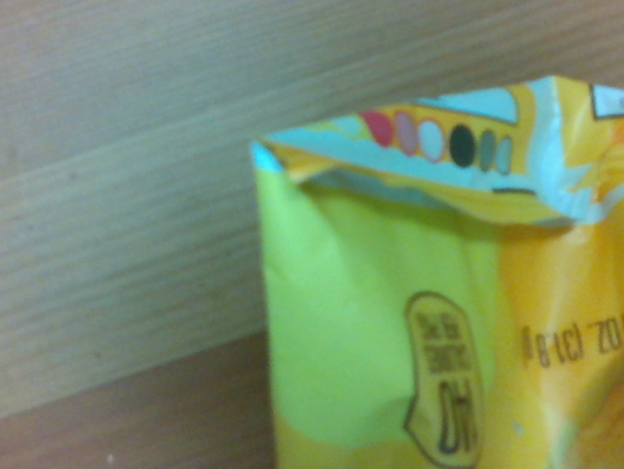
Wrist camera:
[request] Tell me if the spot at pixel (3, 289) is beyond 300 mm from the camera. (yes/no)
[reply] no
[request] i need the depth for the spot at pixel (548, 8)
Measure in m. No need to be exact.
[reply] 0.15 m
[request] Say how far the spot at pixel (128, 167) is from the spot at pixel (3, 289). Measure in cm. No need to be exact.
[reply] 3 cm
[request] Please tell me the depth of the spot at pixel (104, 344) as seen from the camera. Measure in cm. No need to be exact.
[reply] 15 cm
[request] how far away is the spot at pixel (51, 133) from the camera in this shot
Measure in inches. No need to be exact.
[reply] 6 in
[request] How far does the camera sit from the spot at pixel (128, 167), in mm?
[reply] 149 mm
